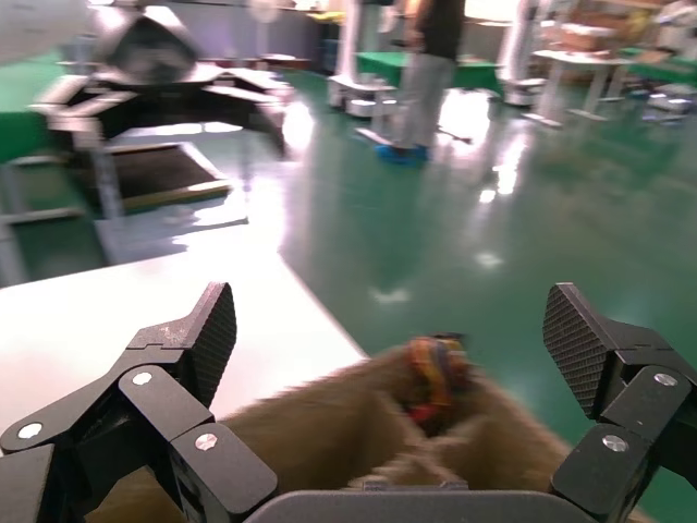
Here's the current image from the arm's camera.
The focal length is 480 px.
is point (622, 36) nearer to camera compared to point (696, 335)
No
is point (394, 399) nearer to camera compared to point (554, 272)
Yes
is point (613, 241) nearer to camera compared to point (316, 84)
Yes
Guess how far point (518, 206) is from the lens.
3.05 m
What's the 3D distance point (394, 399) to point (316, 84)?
5.24 m
